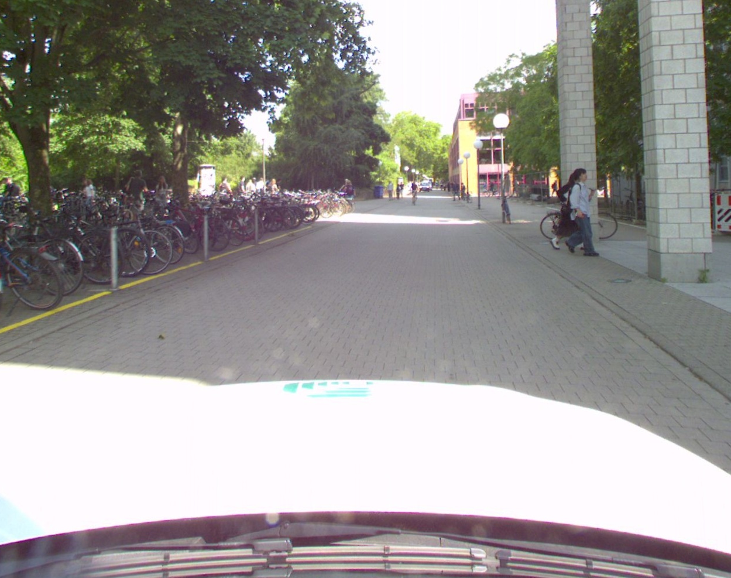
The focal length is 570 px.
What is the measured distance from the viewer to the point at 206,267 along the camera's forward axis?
9477 mm

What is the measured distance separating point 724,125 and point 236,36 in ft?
39.2

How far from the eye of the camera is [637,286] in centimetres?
793

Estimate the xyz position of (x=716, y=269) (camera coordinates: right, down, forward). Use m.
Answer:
(5.32, -0.37, 9.28)

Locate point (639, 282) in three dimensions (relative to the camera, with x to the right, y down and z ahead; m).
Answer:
(3.67, -0.15, 8.16)

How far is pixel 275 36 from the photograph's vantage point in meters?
8.68

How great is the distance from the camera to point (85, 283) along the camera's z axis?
7268 millimetres

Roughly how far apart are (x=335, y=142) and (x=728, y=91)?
33327 mm

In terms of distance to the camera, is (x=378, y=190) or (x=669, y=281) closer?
(x=669, y=281)

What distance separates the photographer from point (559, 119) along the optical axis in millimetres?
13489

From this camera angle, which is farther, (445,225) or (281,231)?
(445,225)

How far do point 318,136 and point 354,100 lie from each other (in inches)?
443

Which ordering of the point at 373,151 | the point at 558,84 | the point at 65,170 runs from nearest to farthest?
the point at 558,84 < the point at 65,170 < the point at 373,151

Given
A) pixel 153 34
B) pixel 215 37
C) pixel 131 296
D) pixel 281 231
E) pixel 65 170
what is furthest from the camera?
pixel 65 170

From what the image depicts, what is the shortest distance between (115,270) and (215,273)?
151 centimetres

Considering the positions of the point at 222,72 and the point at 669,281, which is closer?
the point at 669,281

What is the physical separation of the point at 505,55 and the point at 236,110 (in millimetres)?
44354

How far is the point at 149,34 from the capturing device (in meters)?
7.98

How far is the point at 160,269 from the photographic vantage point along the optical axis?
8778 millimetres

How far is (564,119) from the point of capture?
13.0 metres

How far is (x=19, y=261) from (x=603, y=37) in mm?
16269

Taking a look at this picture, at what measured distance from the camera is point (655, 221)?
8245mm

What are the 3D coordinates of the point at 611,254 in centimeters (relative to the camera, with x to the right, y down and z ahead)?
(458, -71, 1117)
